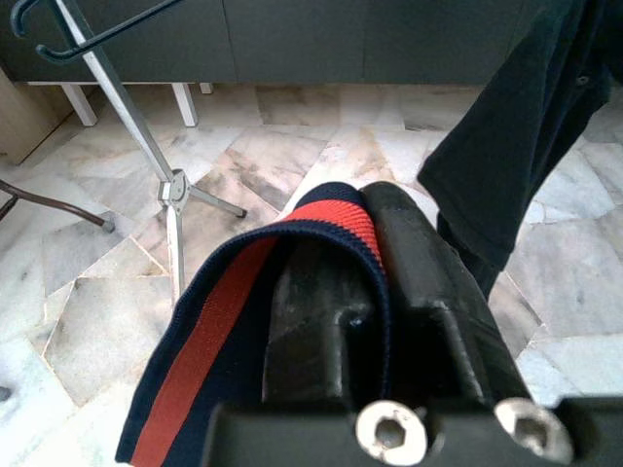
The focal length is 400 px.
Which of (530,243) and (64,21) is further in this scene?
(530,243)

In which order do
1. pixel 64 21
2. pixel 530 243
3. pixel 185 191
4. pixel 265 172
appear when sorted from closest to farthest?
pixel 64 21 < pixel 185 191 < pixel 530 243 < pixel 265 172

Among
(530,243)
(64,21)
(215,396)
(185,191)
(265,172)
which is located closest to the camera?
(215,396)

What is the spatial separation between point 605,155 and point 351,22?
89.2 centimetres

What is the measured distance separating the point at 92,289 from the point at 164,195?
1.346 feet

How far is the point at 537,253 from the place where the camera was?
975 mm

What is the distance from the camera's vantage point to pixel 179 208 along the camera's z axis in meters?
0.780

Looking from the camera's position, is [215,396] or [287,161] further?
[287,161]

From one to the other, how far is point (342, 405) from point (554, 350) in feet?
3.044

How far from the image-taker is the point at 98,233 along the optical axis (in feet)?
3.604

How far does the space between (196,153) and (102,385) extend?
0.790m

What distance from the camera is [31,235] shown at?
110.8 centimetres

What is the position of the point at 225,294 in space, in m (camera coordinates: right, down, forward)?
(-0.017, 0.013, 0.077)

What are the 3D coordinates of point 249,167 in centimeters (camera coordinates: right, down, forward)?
(-19.7, -19.1, 127.0)

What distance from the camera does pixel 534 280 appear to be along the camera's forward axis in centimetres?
92.4

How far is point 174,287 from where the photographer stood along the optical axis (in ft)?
2.546

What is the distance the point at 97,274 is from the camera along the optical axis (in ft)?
3.270

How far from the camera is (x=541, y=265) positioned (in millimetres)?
952

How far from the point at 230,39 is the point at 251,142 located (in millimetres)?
350

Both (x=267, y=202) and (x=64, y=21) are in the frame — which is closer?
(x=64, y=21)

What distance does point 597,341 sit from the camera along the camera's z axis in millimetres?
817

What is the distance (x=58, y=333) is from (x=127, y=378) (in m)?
0.223

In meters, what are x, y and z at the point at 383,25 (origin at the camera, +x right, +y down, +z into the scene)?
(0.190, -0.525, 1.023)
